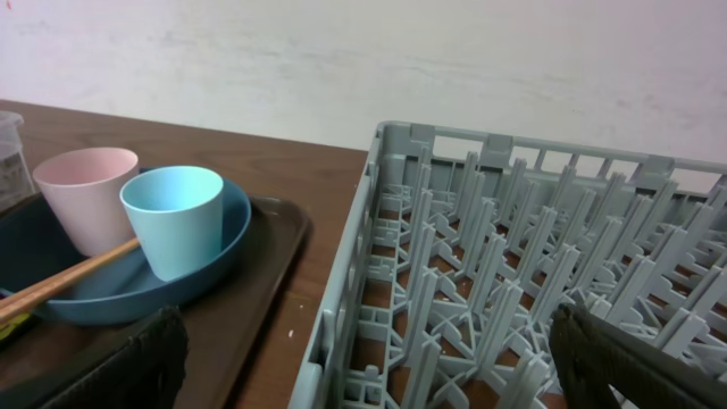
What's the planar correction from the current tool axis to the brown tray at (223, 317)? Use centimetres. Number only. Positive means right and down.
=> -11.3, 13.9
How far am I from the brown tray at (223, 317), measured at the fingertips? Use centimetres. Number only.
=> 24.1
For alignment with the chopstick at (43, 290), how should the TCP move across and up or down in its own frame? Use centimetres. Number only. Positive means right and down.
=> -20.3, 7.7
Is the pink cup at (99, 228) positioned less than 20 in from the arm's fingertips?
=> Yes.
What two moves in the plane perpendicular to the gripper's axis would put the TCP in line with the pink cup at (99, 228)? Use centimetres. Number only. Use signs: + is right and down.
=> -22.5, 7.9
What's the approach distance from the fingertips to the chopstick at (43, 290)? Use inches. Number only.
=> 4.6
